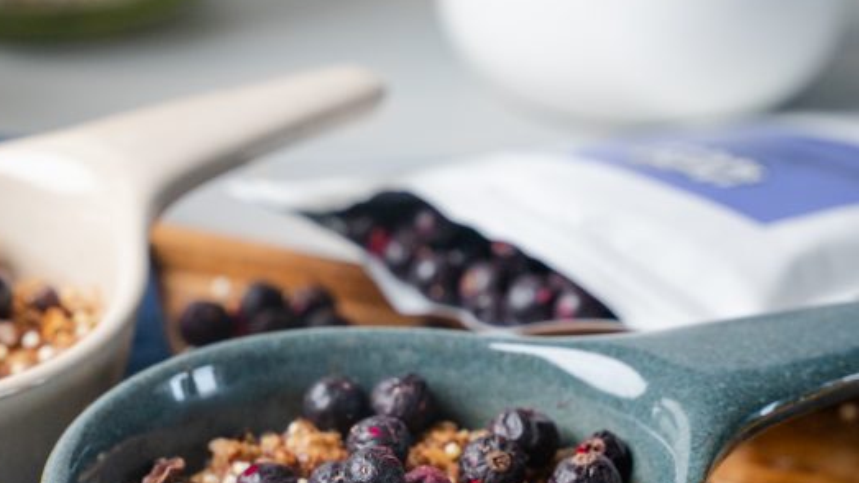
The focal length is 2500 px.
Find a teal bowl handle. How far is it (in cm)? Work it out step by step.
Pixel: (753, 365)
Edges: (585, 345), (858, 358)
Span in pixels = √((858 - 585)² + (358 - 345)²) = 273 px
Physical span ≈ 5.6 cm
Distance = focal length × physical span / span in pixels = 2500 × 5.6 / 273 = 51.3 cm
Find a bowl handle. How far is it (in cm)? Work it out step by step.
Pixel: (219, 128)
Edges: (87, 161), (380, 82)
Span in pixels = √((380 - 87)² + (161 - 82)²) = 303 px
Physical span ≈ 7.5 cm
Distance = focal length × physical span / span in pixels = 2500 × 7.5 / 303 = 61.9 cm
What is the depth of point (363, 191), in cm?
66.6
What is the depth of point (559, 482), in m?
0.495
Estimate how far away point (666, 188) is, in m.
0.642
